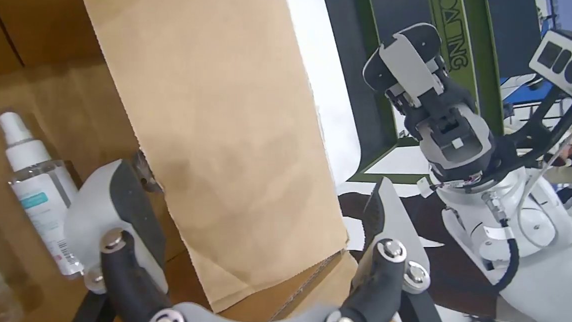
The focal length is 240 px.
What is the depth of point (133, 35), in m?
0.133
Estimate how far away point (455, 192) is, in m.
0.231
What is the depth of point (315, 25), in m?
0.419
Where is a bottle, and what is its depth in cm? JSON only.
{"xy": [43, 187], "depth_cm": 17.6}
